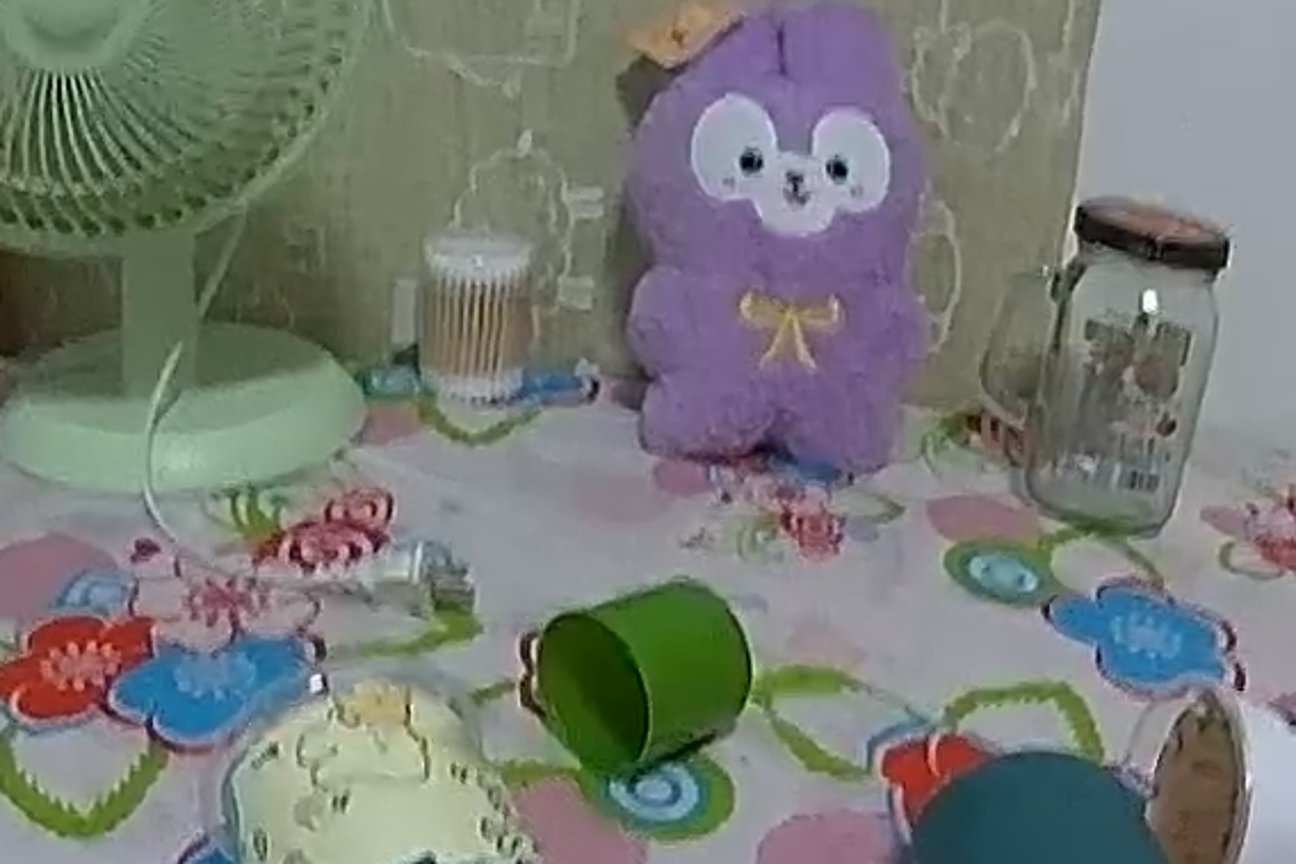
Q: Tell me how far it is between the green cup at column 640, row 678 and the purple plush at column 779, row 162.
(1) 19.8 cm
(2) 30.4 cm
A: 2
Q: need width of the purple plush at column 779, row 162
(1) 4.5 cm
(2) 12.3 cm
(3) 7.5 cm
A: 2
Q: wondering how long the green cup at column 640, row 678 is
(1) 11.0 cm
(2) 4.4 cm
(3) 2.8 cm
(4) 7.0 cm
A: 4
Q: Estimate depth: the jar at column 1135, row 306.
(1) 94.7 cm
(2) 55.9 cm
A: 2
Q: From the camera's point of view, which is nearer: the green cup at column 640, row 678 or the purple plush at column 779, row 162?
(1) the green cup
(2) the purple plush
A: 1
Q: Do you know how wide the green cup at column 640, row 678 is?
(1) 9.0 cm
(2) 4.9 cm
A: 2
